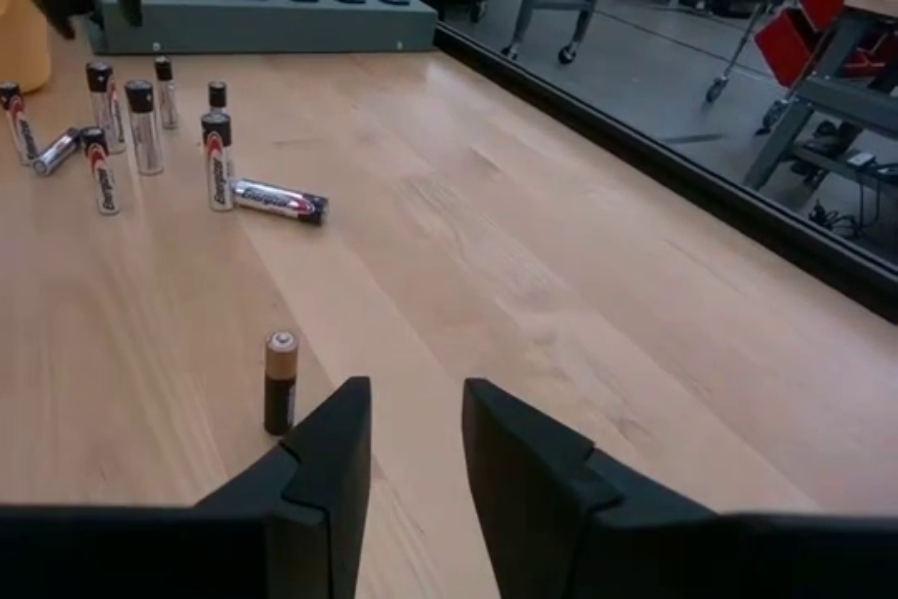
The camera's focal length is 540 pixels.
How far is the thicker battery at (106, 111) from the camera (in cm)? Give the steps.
True size ≈ 5.1 cm
Edge pixels: (97, 62), (114, 154)
Size in the image = √((114 - 97)² + (154 - 62)²) = 94 px
Depth = focal length × true size / size in the image = 540 × 5.1 / 94 = 29.3 cm
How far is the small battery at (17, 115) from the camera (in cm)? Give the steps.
True size ≈ 4.1 cm
Edge pixels: (6, 82), (32, 160)
Size in the image = √((32 - 6)² + (160 - 82)²) = 82 px
Depth = focal length × true size / size in the image = 540 × 4.1 / 82 = 27.0 cm
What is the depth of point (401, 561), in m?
0.160
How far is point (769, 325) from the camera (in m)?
0.274
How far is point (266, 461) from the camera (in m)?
0.069
